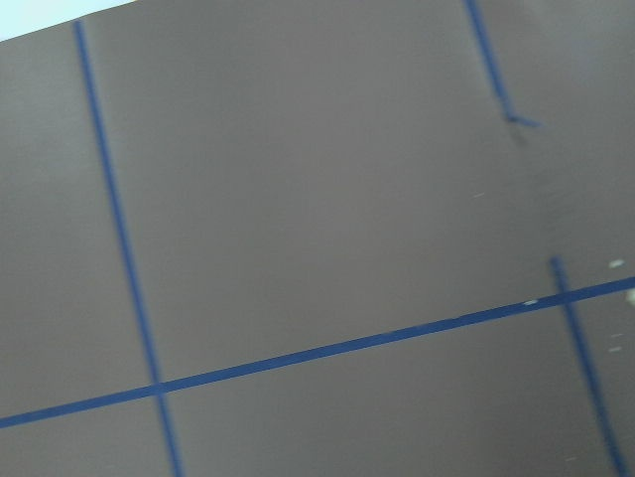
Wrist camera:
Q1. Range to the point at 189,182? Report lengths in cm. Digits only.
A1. 47

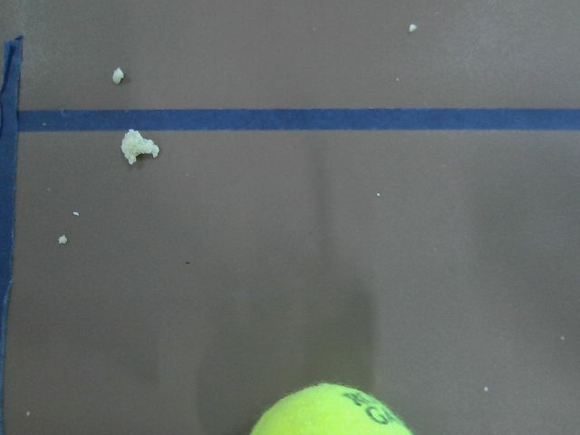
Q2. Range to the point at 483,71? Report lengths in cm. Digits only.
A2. 19

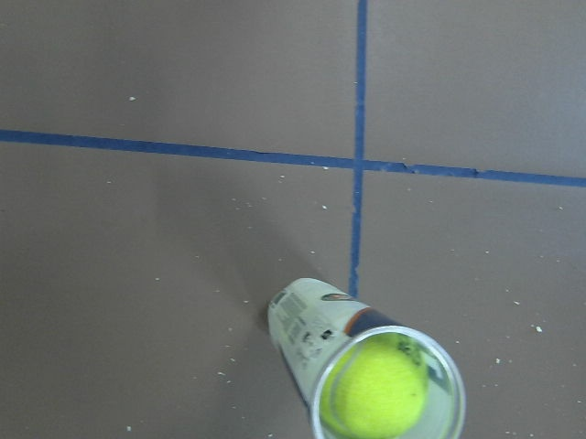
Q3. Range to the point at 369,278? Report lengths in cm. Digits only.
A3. 42

